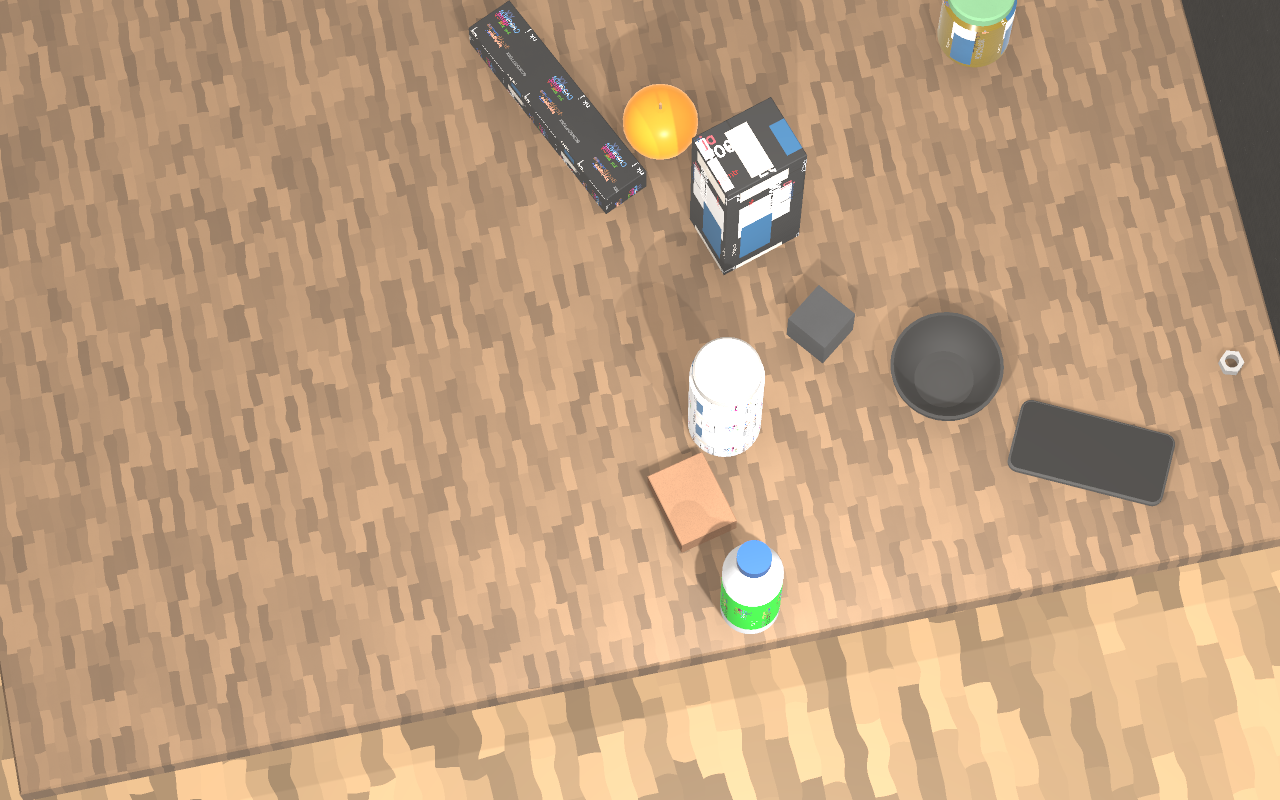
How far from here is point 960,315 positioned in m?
3.486

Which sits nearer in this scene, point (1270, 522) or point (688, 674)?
point (1270, 522)

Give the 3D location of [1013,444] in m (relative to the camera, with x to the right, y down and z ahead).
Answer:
(0.333, 0.040, 3.484)

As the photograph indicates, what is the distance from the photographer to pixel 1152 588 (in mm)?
4082

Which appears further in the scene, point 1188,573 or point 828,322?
point 1188,573

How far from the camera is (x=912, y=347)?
3.504m

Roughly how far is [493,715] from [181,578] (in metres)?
0.661

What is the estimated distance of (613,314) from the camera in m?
3.532

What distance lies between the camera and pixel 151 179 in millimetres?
3574

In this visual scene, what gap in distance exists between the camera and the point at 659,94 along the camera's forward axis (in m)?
3.534

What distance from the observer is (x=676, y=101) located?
353.3 cm

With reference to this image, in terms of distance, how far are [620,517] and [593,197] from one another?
12.00 inches

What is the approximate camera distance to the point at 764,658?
4059 millimetres

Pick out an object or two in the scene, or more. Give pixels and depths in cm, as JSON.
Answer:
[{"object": "box", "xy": [747, 185], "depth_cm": 336.1}, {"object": "bowl", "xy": [946, 366], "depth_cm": 351.1}]

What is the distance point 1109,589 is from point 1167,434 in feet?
2.027

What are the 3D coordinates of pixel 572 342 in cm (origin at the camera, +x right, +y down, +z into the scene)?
(-6.1, -5.2, 352.3)

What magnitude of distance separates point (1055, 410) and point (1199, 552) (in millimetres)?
180
